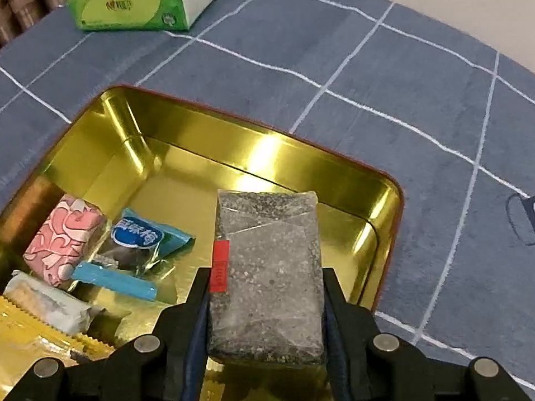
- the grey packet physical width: 0.029 m
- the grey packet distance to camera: 0.097 m
